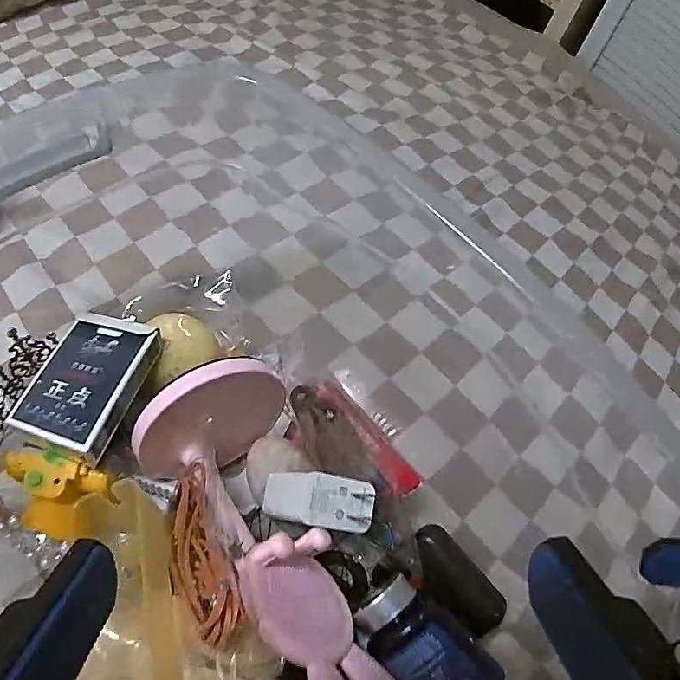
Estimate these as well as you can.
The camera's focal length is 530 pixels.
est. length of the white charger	64 mm.
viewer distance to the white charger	274 mm.
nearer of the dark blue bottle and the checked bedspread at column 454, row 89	The dark blue bottle.
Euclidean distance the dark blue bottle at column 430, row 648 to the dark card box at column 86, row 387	232 mm.
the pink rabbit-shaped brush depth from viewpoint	246 mm.
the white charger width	29 mm.
